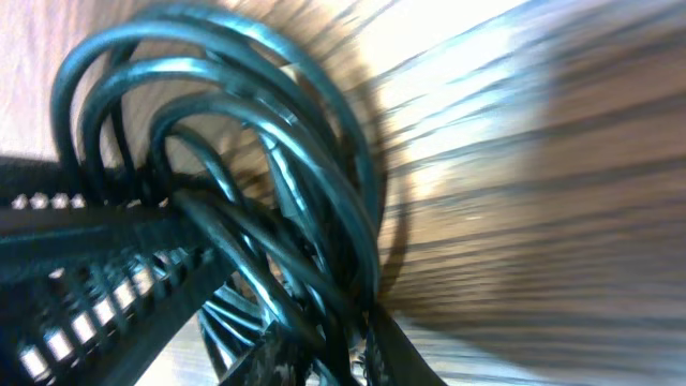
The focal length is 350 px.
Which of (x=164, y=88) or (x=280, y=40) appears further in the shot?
(x=164, y=88)

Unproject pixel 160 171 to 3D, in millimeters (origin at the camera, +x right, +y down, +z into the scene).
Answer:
(-57, -6, 110)

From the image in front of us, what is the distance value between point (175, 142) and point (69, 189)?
4.0cm

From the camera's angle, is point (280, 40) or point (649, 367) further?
point (280, 40)

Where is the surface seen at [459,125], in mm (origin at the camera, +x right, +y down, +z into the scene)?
(25, -14, 72)

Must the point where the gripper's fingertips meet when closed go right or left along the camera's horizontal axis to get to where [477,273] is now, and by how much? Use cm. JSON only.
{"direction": "right", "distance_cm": 3.2}

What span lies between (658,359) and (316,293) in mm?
68

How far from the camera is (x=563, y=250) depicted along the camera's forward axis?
0.068 meters

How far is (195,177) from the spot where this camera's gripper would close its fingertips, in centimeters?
6.4

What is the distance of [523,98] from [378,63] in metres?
0.031

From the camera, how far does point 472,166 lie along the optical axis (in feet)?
0.240

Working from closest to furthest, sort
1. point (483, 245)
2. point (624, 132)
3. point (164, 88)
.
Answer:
1. point (624, 132)
2. point (483, 245)
3. point (164, 88)

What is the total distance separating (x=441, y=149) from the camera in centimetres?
7.6

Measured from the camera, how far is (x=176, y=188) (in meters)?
0.111

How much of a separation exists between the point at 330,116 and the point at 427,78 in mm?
26

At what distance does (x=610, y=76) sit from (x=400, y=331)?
0.061 m

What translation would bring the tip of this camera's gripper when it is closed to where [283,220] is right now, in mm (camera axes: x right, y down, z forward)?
(-15, -27, 1)

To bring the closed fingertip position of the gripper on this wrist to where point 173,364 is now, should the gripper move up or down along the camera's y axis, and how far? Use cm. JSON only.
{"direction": "down", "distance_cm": 7.9}

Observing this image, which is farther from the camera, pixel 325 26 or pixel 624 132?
pixel 325 26

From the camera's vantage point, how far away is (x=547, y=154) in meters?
0.064

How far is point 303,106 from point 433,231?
43mm

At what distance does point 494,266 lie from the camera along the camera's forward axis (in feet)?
0.253

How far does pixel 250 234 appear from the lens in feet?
0.295

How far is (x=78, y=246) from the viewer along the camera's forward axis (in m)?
0.070

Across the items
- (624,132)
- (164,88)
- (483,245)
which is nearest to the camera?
(624,132)

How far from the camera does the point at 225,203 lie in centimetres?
9.5

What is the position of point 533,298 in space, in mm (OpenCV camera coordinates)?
(41, 23, 74)
